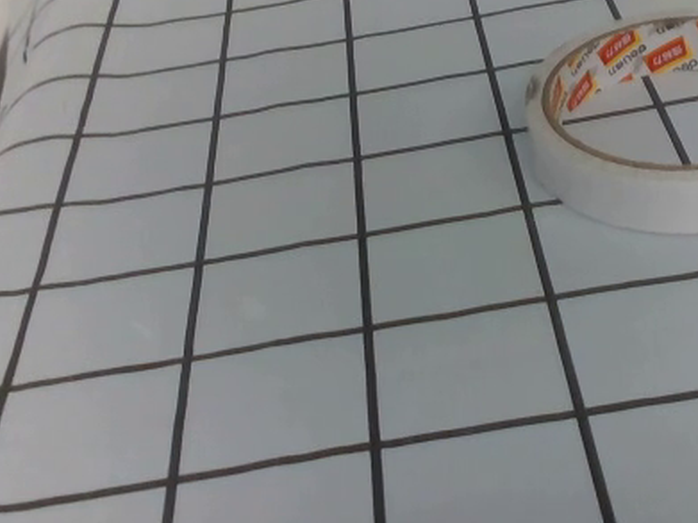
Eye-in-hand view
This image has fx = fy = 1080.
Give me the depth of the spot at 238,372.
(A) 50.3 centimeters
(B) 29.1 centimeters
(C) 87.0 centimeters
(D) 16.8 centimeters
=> (B) 29.1 centimeters
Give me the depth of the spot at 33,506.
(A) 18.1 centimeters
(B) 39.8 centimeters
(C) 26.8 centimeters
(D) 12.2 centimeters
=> (C) 26.8 centimeters
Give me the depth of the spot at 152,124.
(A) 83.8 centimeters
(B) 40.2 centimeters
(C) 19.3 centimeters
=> (B) 40.2 centimeters
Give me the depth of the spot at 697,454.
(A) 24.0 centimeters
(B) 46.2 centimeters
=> (A) 24.0 centimeters
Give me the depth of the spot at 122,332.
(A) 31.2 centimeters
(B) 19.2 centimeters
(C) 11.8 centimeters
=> (A) 31.2 centimeters
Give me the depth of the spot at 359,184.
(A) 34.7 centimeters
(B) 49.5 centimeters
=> (A) 34.7 centimeters
